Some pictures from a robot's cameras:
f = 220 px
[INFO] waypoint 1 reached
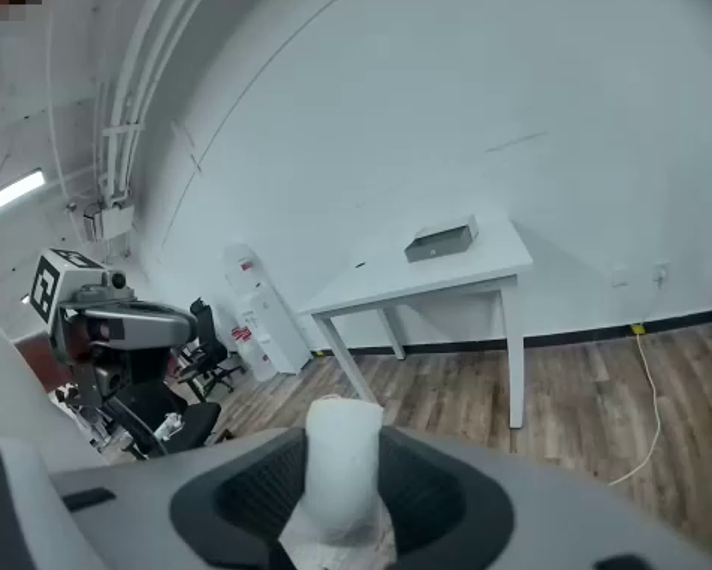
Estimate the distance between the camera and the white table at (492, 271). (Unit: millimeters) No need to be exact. 501 mm
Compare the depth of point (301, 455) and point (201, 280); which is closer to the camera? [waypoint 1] Point (301, 455)
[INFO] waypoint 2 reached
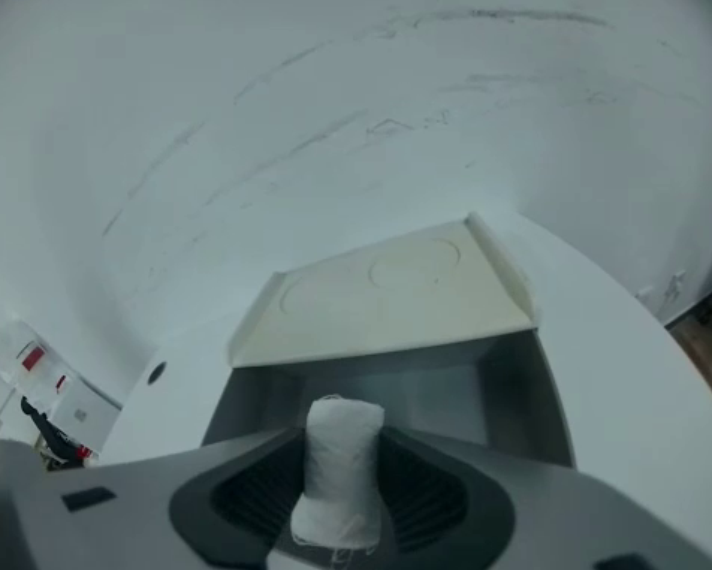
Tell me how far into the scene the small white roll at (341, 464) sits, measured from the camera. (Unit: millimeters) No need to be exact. 85 mm
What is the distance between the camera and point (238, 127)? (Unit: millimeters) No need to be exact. 230 mm
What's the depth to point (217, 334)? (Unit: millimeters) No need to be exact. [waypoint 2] 344 mm
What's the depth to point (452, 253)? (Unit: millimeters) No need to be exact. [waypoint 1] 719 mm
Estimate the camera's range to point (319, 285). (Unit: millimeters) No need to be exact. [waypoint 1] 1503 mm
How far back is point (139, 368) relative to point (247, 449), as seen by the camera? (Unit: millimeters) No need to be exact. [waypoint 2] 421 mm
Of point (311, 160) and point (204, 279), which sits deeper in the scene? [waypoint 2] Point (204, 279)
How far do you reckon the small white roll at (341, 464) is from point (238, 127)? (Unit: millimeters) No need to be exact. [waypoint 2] 339 mm
